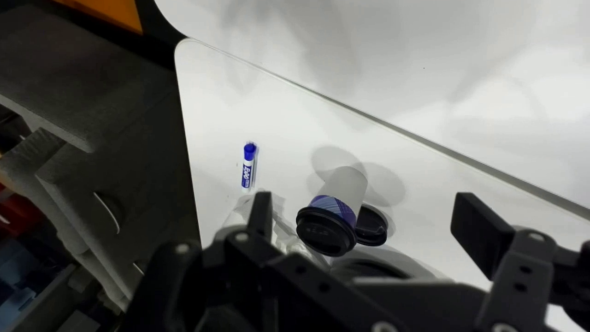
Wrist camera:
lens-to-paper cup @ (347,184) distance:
43.8 centimeters
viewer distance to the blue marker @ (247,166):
54.6 centimeters
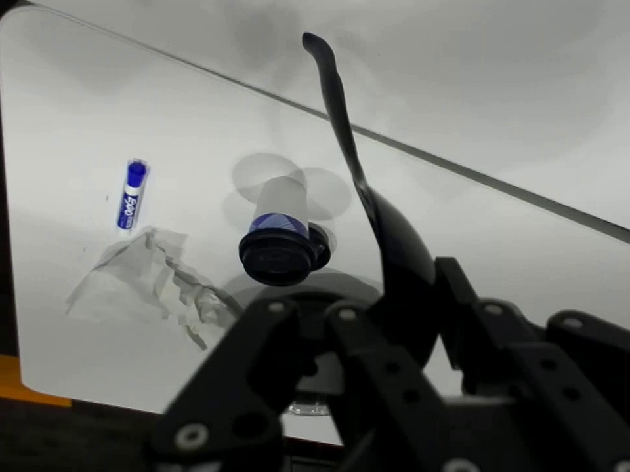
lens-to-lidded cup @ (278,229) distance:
47.2 centimeters
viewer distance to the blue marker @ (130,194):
55.3 centimeters
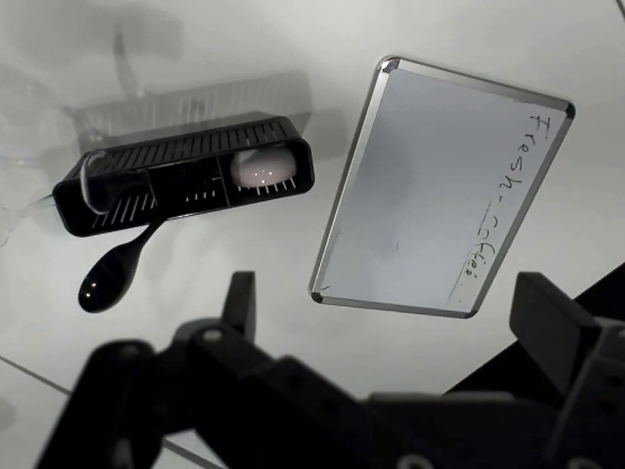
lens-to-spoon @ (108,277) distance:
42.6 centimeters
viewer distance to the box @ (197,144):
51.9 centimeters
